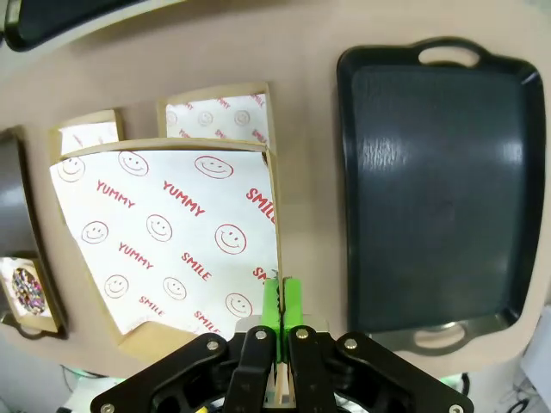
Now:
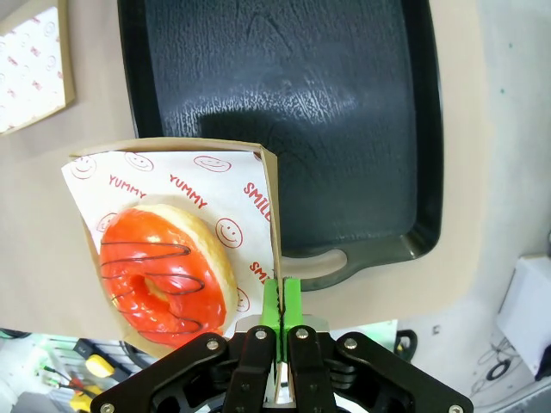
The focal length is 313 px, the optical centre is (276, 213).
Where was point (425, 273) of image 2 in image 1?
[504, 336]
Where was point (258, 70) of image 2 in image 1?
[436, 202]
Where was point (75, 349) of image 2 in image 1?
hidden
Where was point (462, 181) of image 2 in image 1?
[537, 274]
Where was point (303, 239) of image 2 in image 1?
[438, 318]
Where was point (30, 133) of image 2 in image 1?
hidden
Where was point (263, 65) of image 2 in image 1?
[440, 198]
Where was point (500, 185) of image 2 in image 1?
hidden
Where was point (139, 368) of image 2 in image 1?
hidden
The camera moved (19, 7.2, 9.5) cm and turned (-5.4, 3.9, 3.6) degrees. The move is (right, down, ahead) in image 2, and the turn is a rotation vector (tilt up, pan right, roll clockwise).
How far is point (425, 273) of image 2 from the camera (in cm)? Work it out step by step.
Same point in image 1: (504, 336)
Lens distortion: too large to triangulate
Depth by eye ≈ 35.3 cm
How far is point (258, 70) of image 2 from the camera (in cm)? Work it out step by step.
Same point in image 1: (436, 202)
Lens distortion: too large to triangulate
Depth by eye ≈ 26.9 cm
